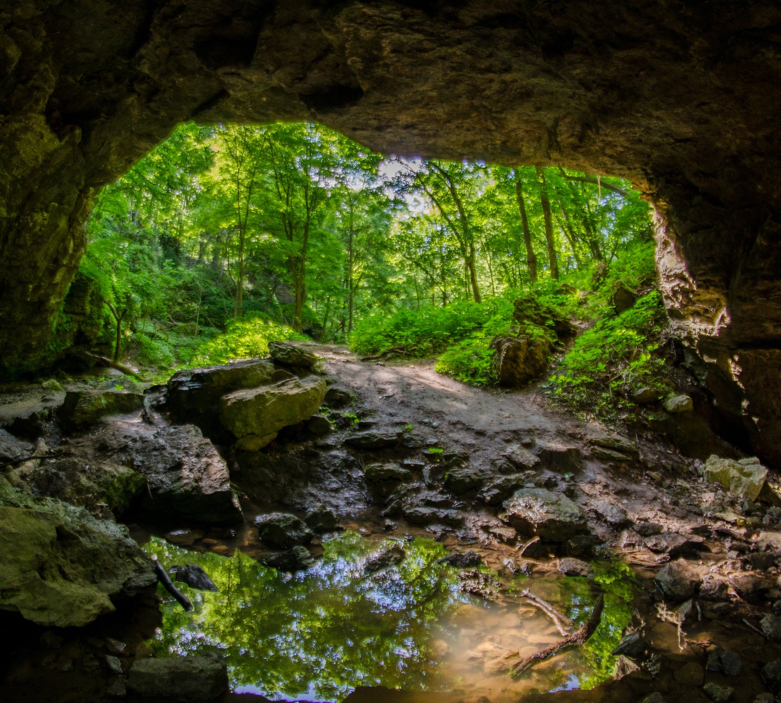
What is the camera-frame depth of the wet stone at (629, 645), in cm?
274.6
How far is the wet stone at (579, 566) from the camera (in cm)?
384.6
